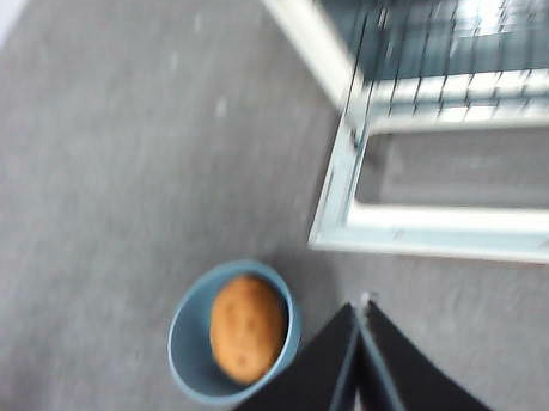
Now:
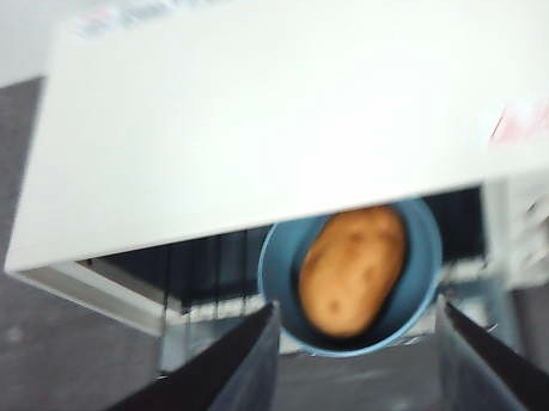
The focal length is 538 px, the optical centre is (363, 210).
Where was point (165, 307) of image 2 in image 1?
[353, 78]
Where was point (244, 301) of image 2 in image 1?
[418, 84]
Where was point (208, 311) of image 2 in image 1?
[386, 91]
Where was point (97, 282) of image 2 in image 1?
[314, 28]
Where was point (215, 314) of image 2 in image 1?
[392, 96]
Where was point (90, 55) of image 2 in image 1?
out of view
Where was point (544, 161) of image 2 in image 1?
out of view
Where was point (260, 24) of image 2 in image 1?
out of view
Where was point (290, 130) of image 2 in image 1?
out of view
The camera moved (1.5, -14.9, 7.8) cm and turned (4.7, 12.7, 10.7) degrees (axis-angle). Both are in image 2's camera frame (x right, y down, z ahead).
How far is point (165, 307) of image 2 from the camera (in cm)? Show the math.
In image 1: (353, 78)
Lens distortion: small
Corrected for the turn = (353, 78) rotated by (-4.7, -12.7, -10.7) degrees = (212, 136)
Disparity in y = 136 - 307 = -171 px
Pixels from centre = 136 - 210 = -74 px
Depth = (focal length · move down - pixels from centre · move ahead) / disparity = (538 · (-14.9) - (-74) · 7.8) / (-171) = (-8016.2 - (-577.2)) / (-171) = -7439 / (-171) = 43.5 cm
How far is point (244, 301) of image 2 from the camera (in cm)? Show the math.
In image 1: (418, 84)
Lens distortion: small
Corrected for the turn = (418, 84) rotated by (-4.7, -12.7, -10.7) degrees = (279, 132)
Disparity in y = 132 - 301 = -169 px
Pixels from centre = 132 - 210 = -78 px
Depth = (focal length · move down - pixels from centre · move ahead) / disparity = (538 · (-14.9) - (-78) · 7.8) / (-169) = (-8016.2 - (-608.4)) / (-169) = -7407.8 / (-169) = 43.8 cm
